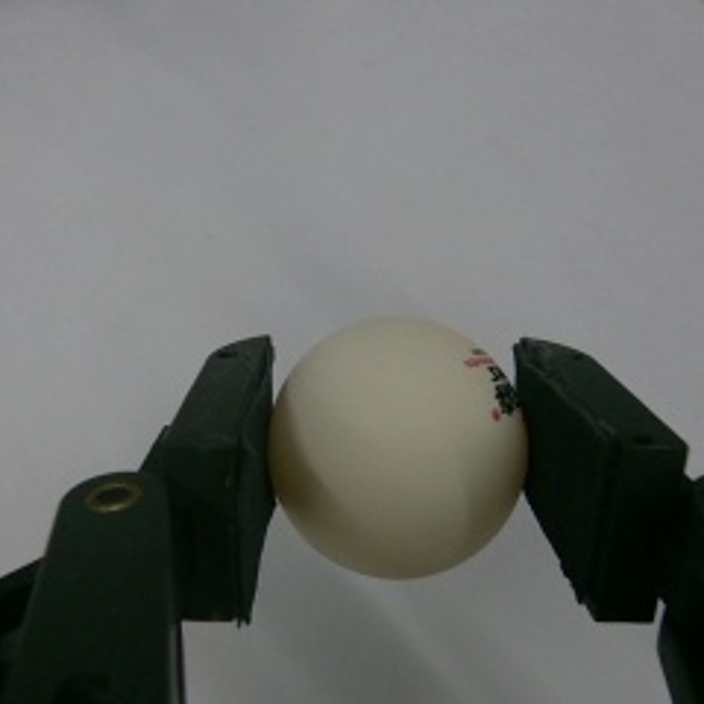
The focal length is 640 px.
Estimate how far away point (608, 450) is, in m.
0.07
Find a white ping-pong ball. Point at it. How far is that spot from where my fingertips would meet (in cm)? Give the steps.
Where the fingertips would meet: at (392, 400), depth ≈ 11.2 cm
White ping-pong ball: at (397, 444), depth ≈ 8.4 cm
Ahead = object depth − fingertip depth = 8.4 − 11.2 = -2.8 cm
Right of the fingertips ≈ -0.2 cm
Down from the fingertips ≈ 0.4 cm
Straight-line distance = √(ahead² + right² + down²) = √((-2.8)² + (-0.2)² + 0.4²) = 2.8 cm
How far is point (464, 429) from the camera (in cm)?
8.6
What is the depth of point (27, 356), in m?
0.17
